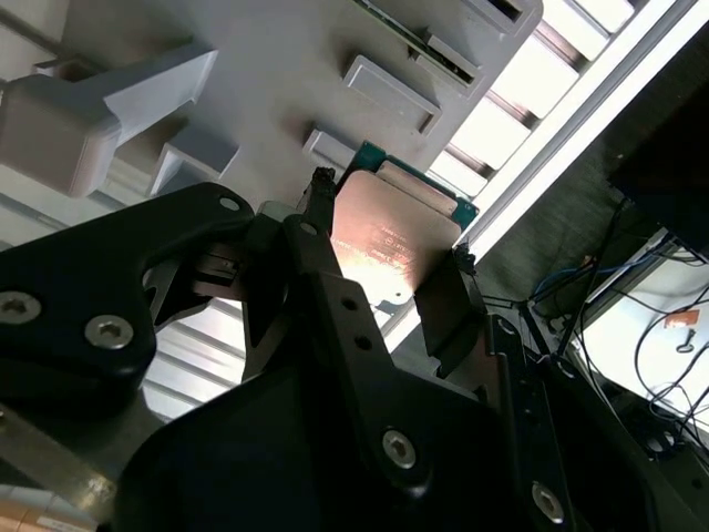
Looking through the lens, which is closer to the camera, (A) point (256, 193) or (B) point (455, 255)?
(B) point (455, 255)

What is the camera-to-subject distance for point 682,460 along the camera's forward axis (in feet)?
5.316

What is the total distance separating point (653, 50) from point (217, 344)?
367mm

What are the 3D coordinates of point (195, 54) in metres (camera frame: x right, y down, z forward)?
(-0.081, -0.108, 0.226)

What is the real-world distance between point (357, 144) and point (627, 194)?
1.069 metres

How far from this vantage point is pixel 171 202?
9.7 cm

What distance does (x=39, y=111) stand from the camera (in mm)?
127

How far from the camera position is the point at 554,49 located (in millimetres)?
249

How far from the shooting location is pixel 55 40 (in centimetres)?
24.9

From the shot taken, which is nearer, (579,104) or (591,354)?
(579,104)

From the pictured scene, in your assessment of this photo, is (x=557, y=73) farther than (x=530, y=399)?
Yes

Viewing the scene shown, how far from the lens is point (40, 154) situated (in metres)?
0.134

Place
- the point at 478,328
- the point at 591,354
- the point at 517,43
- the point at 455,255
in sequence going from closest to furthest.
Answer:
the point at 478,328 → the point at 455,255 → the point at 517,43 → the point at 591,354

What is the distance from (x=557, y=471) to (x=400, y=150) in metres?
0.225

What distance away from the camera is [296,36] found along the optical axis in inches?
9.45

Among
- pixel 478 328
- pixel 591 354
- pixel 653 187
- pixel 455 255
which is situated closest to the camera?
pixel 478 328

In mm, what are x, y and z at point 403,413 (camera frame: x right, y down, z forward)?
(8, 23, 68)

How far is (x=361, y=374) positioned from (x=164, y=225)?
51mm

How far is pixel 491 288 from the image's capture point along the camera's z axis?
1.391 meters

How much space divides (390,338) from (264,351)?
0.905ft

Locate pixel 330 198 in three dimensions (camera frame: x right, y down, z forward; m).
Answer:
(-0.007, -0.019, 0.132)

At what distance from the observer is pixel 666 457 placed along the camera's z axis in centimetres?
167.6

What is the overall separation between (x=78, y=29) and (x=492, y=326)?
27.0cm
